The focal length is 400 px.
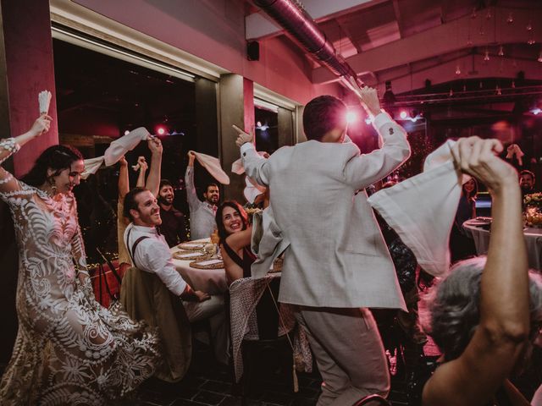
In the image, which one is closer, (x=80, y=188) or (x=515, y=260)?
(x=515, y=260)

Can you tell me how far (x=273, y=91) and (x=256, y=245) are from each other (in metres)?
6.06

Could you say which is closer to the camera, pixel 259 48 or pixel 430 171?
pixel 430 171

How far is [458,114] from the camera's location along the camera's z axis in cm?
1460

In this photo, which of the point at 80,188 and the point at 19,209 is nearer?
the point at 19,209

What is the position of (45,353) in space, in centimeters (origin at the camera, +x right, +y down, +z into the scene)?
(-127, 85, 225)

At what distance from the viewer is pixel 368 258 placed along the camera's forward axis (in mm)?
1713

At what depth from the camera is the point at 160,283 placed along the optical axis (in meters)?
2.80

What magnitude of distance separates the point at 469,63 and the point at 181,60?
9.99 meters

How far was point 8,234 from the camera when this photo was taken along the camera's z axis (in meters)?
2.70

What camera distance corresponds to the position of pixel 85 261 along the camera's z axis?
2.42 meters

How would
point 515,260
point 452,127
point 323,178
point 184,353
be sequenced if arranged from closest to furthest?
point 515,260, point 323,178, point 184,353, point 452,127

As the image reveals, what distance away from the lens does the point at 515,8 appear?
8836mm

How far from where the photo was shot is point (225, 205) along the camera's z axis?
3303 mm

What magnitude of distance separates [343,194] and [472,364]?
3.05 ft

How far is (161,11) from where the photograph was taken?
4.61m

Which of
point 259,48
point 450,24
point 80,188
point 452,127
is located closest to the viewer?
point 80,188

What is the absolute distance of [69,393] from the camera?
7.35ft

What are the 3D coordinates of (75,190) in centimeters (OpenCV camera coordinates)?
(-210, -13, 430)

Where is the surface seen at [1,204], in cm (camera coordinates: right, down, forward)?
(-174, 1, 257)

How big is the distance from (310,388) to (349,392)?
1.19m

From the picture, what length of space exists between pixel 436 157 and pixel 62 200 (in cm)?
205

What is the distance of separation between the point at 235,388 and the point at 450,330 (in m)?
2.21
